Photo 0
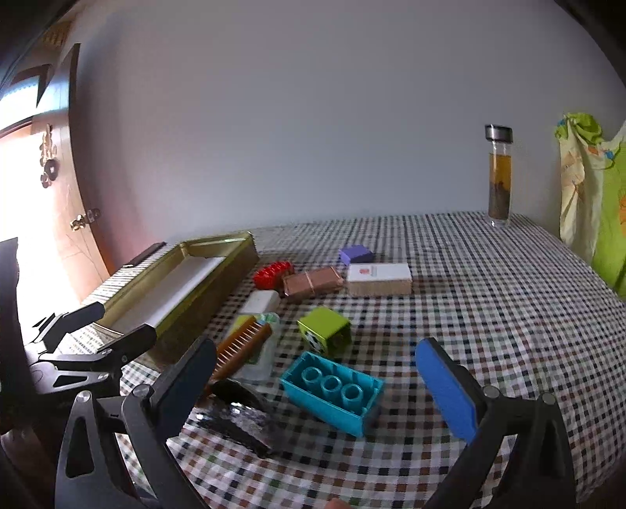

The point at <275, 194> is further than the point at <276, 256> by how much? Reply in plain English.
The range offset of the point at <275, 194> beyond the point at <276, 256> is 141 mm.
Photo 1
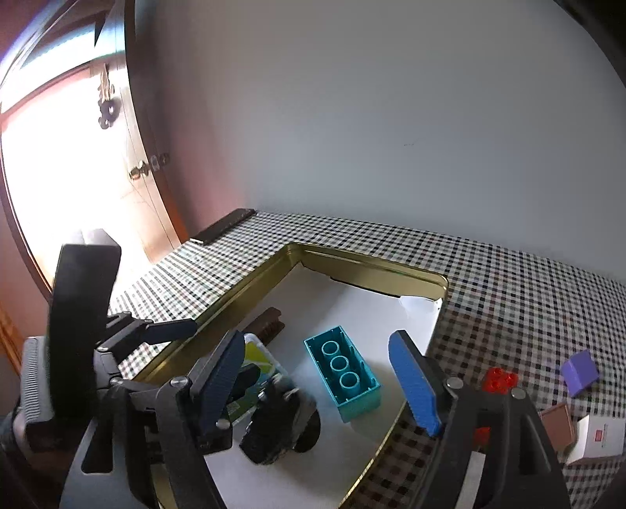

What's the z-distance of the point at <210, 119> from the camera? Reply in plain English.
From where the picture was taken, the point at <210, 119> is about 505 mm away.
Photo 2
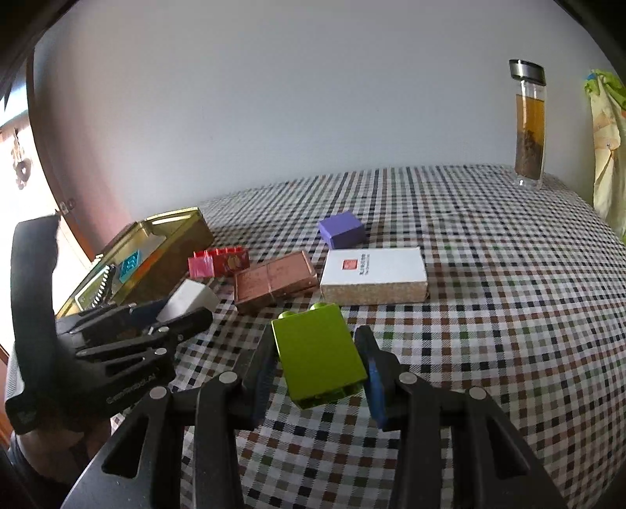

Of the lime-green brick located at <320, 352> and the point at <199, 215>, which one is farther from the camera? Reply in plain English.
Of the point at <199, 215> and the lime-green brick located at <320, 352>, the more distant from the viewpoint is the point at <199, 215>.
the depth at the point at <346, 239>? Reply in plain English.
In this image, the depth of the point at <346, 239> is roughly 229 mm.
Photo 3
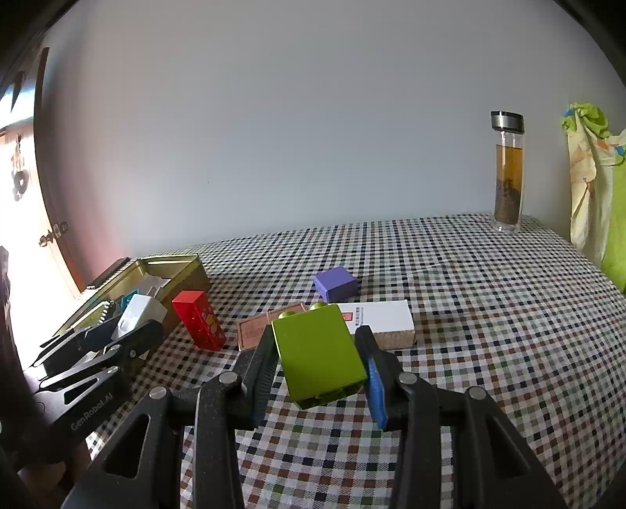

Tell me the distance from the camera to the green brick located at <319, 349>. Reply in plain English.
The z-distance from the camera to the green brick located at <319, 349> is 92 mm.
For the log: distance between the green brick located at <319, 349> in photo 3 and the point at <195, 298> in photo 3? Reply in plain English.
Going straight from the green brick located at <319, 349> in photo 3 to the point at <195, 298> in photo 3 covers 149 mm.
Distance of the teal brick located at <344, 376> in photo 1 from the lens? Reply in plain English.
The distance between the camera and the teal brick located at <344, 376> in photo 1 comes out to 145 mm.
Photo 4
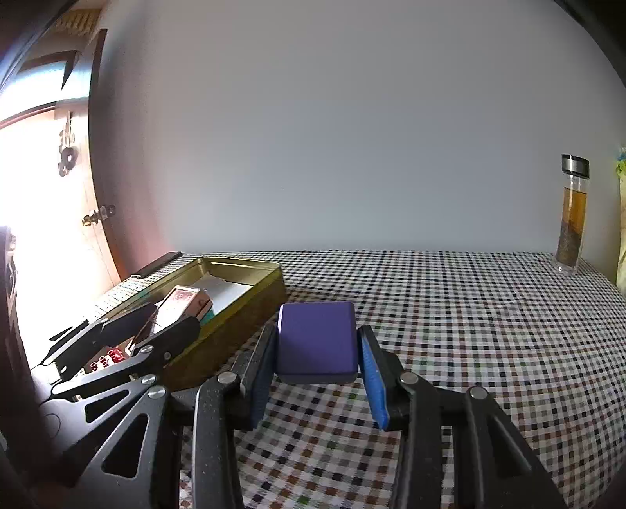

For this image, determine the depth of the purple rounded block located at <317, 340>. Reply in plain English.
From the viewpoint of this photo, the purple rounded block located at <317, 340> is 105 mm away.
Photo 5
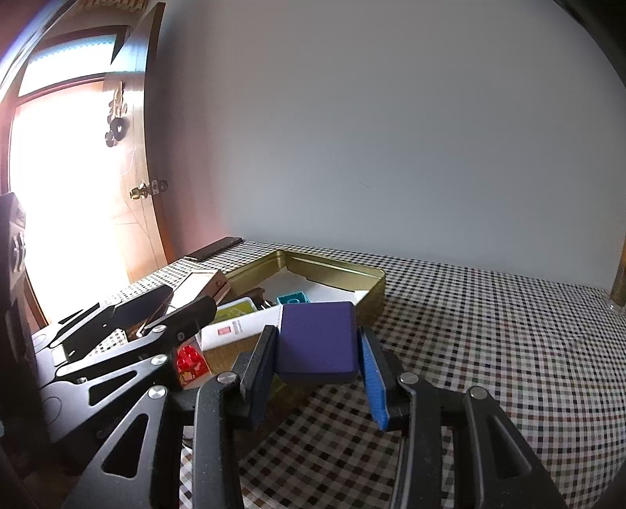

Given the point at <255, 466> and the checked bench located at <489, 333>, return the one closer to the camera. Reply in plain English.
Weighing the point at <255, 466> against the checked bench located at <489, 333> for camera distance, the nearer is the point at <255, 466>.
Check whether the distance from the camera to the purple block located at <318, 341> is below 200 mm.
Yes
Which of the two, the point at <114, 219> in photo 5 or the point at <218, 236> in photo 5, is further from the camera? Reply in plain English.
Comparing the point at <218, 236> in photo 5 and the point at <114, 219> in photo 5, the more distant object is the point at <114, 219> in photo 5.
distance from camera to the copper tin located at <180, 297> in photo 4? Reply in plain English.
Relative to the camera, the copper tin located at <180, 297> in photo 4 sits at a depth of 154 mm.
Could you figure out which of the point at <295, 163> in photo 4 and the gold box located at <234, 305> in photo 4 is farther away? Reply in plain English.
Of the two, the point at <295, 163> in photo 4 and the gold box located at <234, 305> in photo 4, the farther is the point at <295, 163> in photo 4.
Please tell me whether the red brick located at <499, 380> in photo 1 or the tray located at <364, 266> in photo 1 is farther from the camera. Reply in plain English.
Of the red brick located at <499, 380> in photo 1 and the tray located at <364, 266> in photo 1, the one sitting further away is the tray.
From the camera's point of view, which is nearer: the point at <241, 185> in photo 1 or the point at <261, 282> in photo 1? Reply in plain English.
Of the point at <241, 185> in photo 1 and the point at <261, 282> in photo 1, the lower depth value goes to the point at <261, 282> in photo 1.
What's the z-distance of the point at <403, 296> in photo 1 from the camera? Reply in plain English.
The distance between the camera and the point at <403, 296> in photo 1 comes out to 238 mm.
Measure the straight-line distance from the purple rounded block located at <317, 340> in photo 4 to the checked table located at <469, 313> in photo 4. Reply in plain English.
The Euclidean distance from the purple rounded block located at <317, 340> in photo 4 to the checked table located at <469, 313> in photo 4 measures 225 mm.
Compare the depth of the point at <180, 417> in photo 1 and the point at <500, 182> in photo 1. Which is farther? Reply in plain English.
Comparing the point at <180, 417> in photo 1 with the point at <500, 182> in photo 1, the object at greater depth is the point at <500, 182> in photo 1.
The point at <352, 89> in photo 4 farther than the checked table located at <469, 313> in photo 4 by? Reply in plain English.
Relative to the camera, the point at <352, 89> in photo 4 is deeper than the checked table located at <469, 313> in photo 4 by 110 mm.
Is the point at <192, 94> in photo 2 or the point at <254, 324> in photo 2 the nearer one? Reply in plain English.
Checking the point at <192, 94> in photo 2 against the point at <254, 324> in photo 2, the one with less depth is the point at <254, 324> in photo 2.
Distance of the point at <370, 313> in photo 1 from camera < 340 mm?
Yes
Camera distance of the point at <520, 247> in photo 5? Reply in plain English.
Seen from the camera, the point at <520, 247> in photo 5 lies at a depth of 326 mm.
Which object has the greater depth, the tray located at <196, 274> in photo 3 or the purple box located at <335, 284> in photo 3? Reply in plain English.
Of the tray located at <196, 274> in photo 3 and the purple box located at <335, 284> in photo 3, the more remote from the camera is the tray.
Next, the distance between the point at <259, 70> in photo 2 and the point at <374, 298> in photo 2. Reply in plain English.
In the real scene, the point at <259, 70> in photo 2 and the point at <374, 298> in photo 2 are separated by 419 mm, point to point.
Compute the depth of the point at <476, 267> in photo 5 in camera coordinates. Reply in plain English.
The point at <476, 267> in photo 5 sits 389 mm from the camera.
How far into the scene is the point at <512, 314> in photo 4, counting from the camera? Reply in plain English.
Seen from the camera, the point at <512, 314> in photo 4 lies at a depth of 216 mm.
